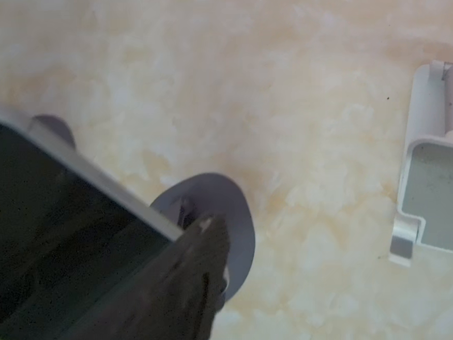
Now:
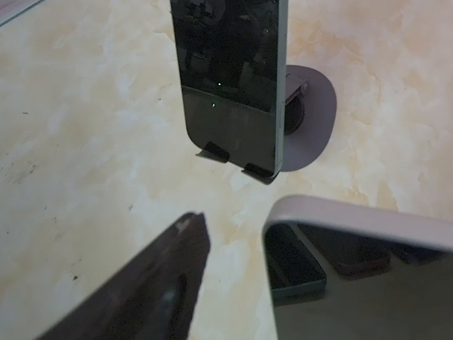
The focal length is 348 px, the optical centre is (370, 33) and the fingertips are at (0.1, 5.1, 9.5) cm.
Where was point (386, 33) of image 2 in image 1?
[86, 36]
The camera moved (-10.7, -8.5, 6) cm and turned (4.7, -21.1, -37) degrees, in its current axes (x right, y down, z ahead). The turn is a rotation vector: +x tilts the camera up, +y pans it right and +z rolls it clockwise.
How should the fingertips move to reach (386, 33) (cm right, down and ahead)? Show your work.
Match in image 1: (86, 36)
Lens distortion: small
With the camera's turn undone = (86, 36) rotated by (-4.7, 21.1, 37) degrees = (286, -44)
Shift in x = 286 - 386 = -100 px
Pixels from centre = 286 - 370 = -84 px
Depth = (focal length · move right - pixels from centre · move ahead) / shift = (348 · (-10.7) - (-84) · 6) / (-100) = (-3723.6 - (-504)) / (-100) = -3219.6 / (-100) = 32.2 cm
Right of the camera = (x - centre x) · depth / focal length = (386 - 370) · 32.2 / 348 = 1.5 cm
Down from the camera = (y - centre y) · depth / focal length = (33 - 33) · 32.2 / 348 = 0.0 cm
From the fingertips = (right, down, depth) - fingertips = (1.5, 0.0, 32.2) - (0.1, 5.1, 9.5) = (1.4, -5.1, 22.7) cm
Would closing now pinch that exact spot? no
